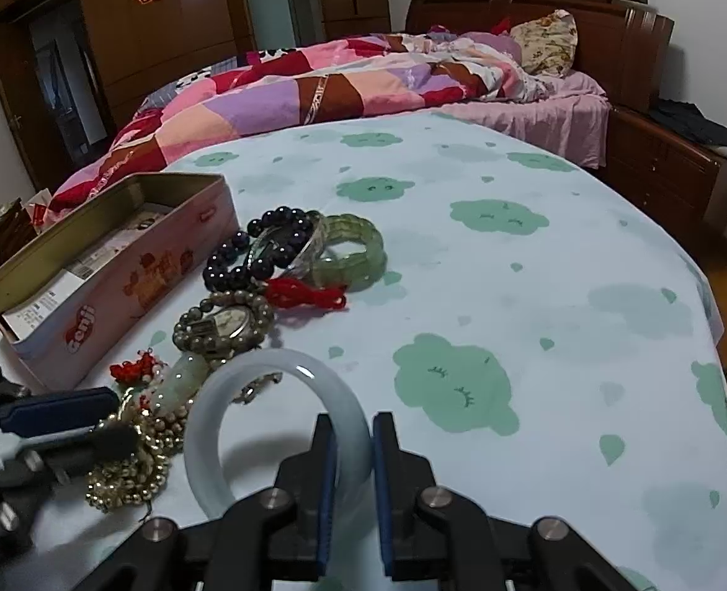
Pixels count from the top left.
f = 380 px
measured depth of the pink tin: 20.0 centimeters
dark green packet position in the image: not found
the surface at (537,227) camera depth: 24.3 centimeters
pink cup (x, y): not in the image
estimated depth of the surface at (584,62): 124.6 centimeters
